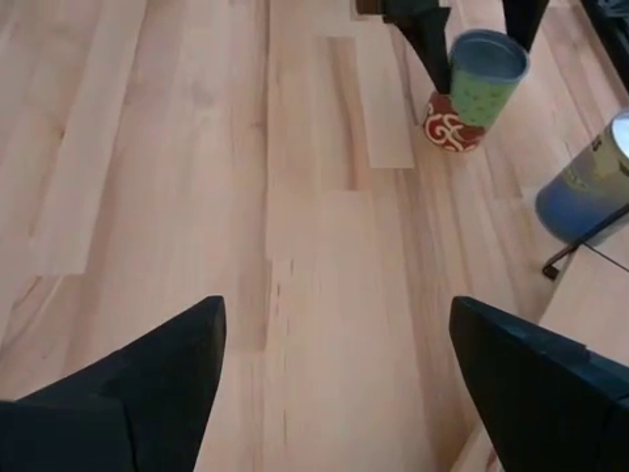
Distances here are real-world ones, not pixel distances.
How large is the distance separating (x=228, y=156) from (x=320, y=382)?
20.9cm

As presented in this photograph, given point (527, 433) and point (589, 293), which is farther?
point (589, 293)

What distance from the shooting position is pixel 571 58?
496mm

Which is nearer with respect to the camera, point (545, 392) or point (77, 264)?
point (545, 392)

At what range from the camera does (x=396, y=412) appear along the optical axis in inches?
11.61

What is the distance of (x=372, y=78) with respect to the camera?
1.467 feet

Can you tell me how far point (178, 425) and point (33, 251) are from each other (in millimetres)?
318

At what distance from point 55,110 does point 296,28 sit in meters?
0.26

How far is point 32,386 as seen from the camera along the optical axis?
0.919 ft

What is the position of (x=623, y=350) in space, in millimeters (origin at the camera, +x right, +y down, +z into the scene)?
(208, 77, 290)

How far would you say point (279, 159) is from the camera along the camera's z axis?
38.6cm

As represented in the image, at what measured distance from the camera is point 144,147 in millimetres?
379

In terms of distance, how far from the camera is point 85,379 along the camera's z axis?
0.06m

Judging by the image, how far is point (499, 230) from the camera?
1.229 feet

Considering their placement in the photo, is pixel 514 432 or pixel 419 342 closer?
pixel 514 432

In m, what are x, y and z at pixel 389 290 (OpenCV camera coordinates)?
(0.059, 0.043, 0.337)
